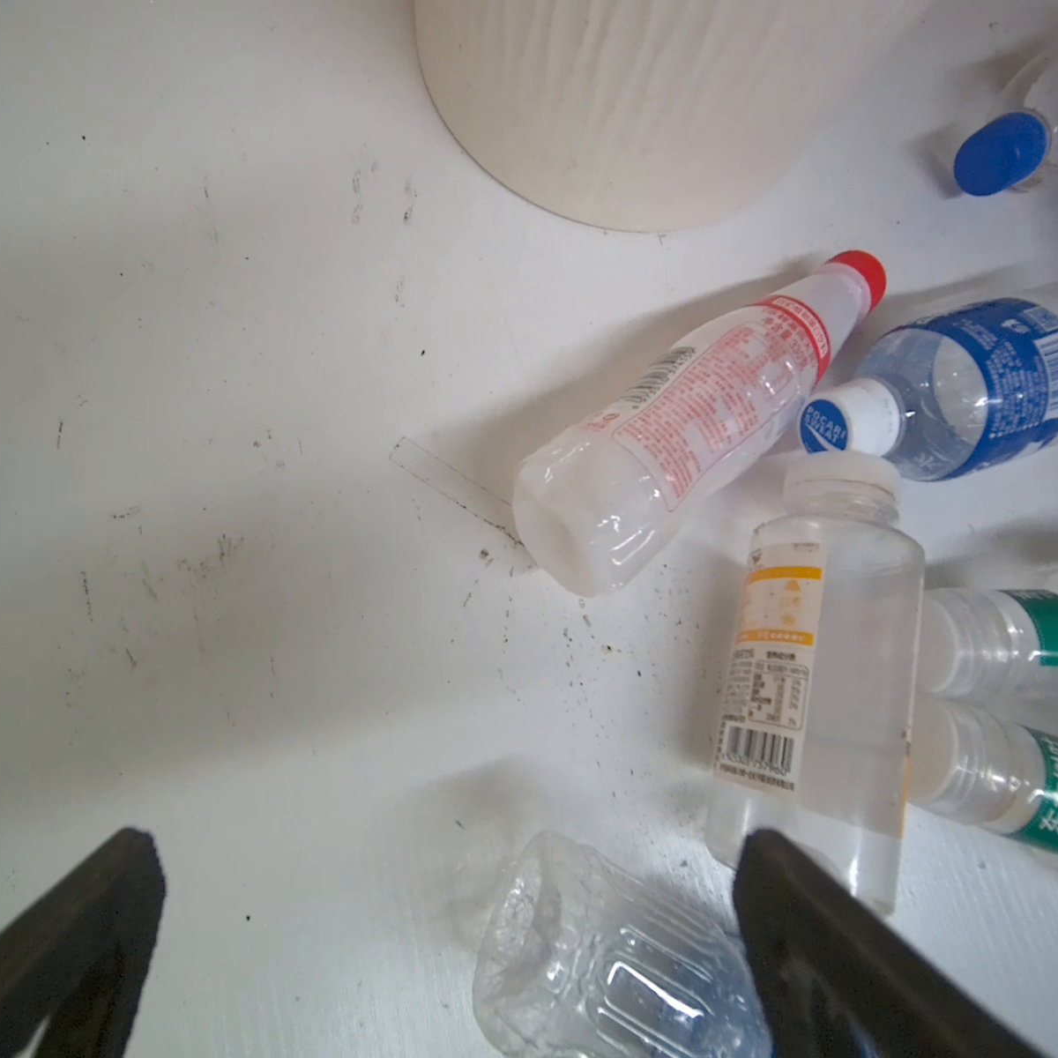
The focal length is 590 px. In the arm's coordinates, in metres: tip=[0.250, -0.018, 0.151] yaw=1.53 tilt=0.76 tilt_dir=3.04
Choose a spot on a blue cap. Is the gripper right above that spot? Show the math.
Blue cap: pixel (1002, 156)
Where the gripper would land: (421, 783)
Offset right in the picture ≈ 0.273 m
Offset up in the picture ≈ 0.261 m
Picture right, in the arm's axes = (cos(yaw), sin(yaw)) = (cos(1.53), sin(1.53)) = (0.041, 0.999)
Picture up, in the arm's axes = (-sin(yaw), cos(yaw)) = (-0.999, 0.041)
Move = offset right · picture right + offset up · picture up = 0.273 · (0.041, 0.999) + 0.261 · (-0.999, 0.041) = (-0.250, 0.283) m
New position = tip + move = (0.250, -0.018) + (-0.250, 0.283) = (0.000, 0.265) m
Length of the move = √((-0.250)² + 0.283²) = 0.378 m
Lined up (within 0.02 m)? 0.378 ≥ 0.02, so no
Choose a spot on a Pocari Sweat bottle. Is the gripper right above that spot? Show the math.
Pocari Sweat bottle: pixel (1008, 376)
Where the gripper would land: (421, 783)
Offset right in the picture ≈ 0.214 m
Offset up in the picture ≈ 0.135 m
Picture right, in the arm's axes = (cos(yaw), sin(yaw)) = (cos(1.53), sin(1.53)) = (0.041, 0.999)
Picture up, in the arm's axes = (-sin(yaw), cos(yaw)) = (-0.999, 0.041)
Move = offset right · picture right + offset up · picture up = 0.214 · (0.041, 0.999) + 0.135 · (-0.999, 0.041) = (-0.126, 0.219) m
New position = tip + move = (0.250, -0.018) + (-0.126, 0.219) = (0.124, 0.201) m
Length of the move = √((-0.126)² + 0.219²) = 0.253 m
Lined up (within 0.02 m)? 0.253 ≥ 0.02, so no
